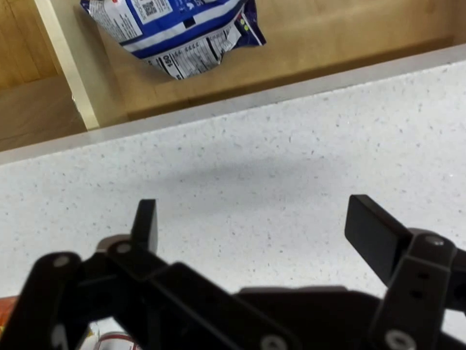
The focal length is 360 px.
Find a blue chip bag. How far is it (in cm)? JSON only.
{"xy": [178, 33], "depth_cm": 30.9}
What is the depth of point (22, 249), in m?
0.312
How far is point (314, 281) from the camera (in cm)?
30.4
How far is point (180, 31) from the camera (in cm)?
30.8
